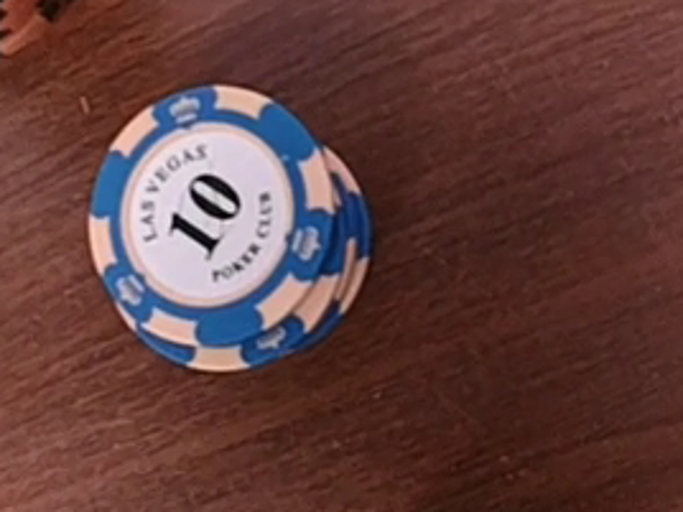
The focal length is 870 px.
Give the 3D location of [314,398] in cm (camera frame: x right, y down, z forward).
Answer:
(-0.5, 2.4, 14.6)

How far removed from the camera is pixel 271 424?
14.7 cm

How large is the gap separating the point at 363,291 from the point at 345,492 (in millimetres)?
34

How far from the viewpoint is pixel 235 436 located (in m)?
0.148

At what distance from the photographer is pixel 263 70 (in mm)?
153

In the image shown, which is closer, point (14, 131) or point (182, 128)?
point (182, 128)

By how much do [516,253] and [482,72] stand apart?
3.2cm

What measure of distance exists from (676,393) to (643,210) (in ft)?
0.104

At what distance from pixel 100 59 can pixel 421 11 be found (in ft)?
0.202

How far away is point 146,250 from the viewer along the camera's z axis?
13.2 cm

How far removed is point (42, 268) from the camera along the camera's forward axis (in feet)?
0.517

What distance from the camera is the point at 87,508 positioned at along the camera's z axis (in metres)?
0.152

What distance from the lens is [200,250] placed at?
5.14 inches

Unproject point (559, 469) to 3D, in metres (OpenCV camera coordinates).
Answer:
(0.035, 0.036, 0.138)

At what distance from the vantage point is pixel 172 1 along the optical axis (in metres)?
0.157

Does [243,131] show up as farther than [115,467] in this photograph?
No

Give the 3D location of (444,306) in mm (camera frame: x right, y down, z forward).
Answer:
(17, 8, 143)

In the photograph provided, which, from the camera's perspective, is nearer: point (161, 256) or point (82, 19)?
point (161, 256)

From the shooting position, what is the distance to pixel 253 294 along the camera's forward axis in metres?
0.128
